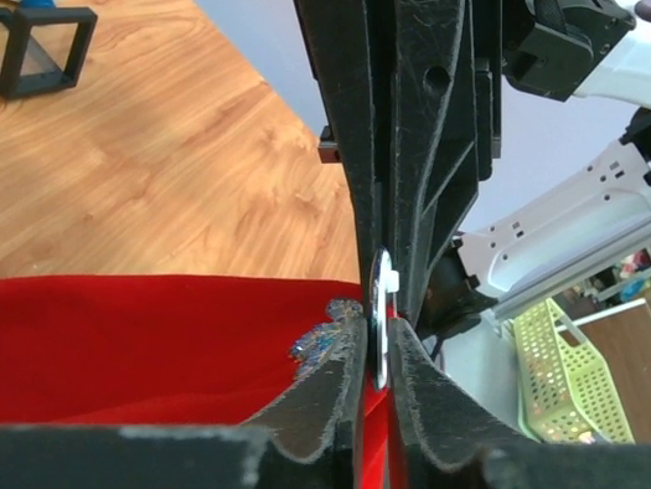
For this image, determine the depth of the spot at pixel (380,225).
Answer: 17.7 centimetres
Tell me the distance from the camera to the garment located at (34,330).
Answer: 30.3 centimetres
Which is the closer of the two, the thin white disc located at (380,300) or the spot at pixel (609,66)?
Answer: the thin white disc located at (380,300)
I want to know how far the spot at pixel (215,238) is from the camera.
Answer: 52.3 centimetres
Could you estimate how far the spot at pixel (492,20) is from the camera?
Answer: 19.2 centimetres
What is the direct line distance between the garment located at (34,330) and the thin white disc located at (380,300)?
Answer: 22.9 centimetres
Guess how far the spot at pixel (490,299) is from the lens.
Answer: 54.6 centimetres
